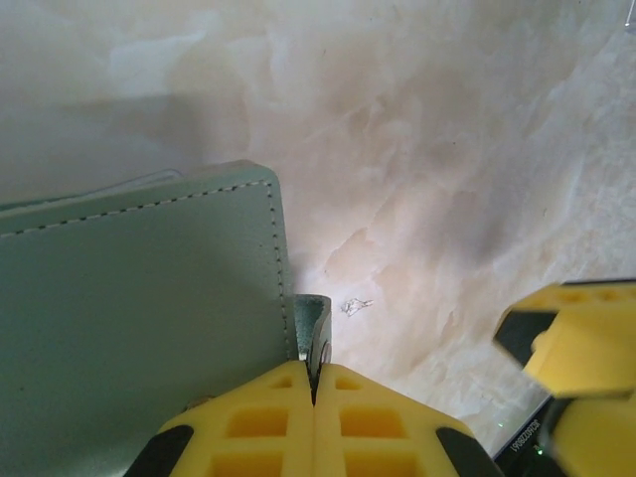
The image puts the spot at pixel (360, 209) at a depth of 13.4 centimetres.
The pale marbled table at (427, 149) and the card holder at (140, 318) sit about 11.6 centimetres from each other.
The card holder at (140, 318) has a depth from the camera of 7.3 centimetres.
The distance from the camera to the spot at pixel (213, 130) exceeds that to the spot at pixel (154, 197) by 2.5 centimetres.
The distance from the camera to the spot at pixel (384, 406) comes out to 7.0 centimetres.
